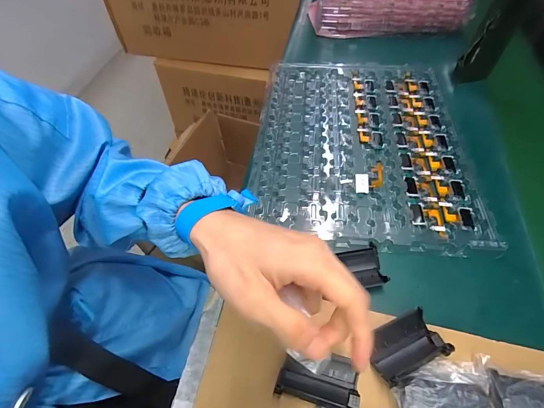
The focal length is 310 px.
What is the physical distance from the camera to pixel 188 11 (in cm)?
79.0

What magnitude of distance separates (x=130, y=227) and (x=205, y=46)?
29.08 inches

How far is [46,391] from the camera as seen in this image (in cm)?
32.6

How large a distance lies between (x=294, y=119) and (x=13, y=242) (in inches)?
15.24

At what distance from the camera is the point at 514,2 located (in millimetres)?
414

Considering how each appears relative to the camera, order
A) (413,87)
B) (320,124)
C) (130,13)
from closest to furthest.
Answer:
1. (320,124)
2. (413,87)
3. (130,13)

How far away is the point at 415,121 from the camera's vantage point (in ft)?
1.580

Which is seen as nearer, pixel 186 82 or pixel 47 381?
pixel 47 381

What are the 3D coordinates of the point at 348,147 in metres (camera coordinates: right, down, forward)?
(0.114, -0.084, 0.455)

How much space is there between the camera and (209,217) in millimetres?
239

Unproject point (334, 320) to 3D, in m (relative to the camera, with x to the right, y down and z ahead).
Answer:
(0.045, 0.084, 0.220)

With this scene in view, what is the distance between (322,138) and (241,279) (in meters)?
0.312

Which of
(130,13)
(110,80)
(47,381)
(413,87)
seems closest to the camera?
(47,381)

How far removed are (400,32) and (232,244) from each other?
2.089ft

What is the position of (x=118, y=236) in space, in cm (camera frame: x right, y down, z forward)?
(-14.7, 3.1, 29.4)

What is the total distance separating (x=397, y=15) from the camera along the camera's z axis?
0.608 m

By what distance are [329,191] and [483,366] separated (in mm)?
238

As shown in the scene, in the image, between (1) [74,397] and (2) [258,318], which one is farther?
(1) [74,397]

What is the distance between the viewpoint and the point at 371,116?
19.26 inches

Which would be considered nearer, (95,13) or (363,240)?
(363,240)

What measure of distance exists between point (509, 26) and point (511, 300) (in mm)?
393

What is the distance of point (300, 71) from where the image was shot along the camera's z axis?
556 millimetres

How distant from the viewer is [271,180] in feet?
1.381
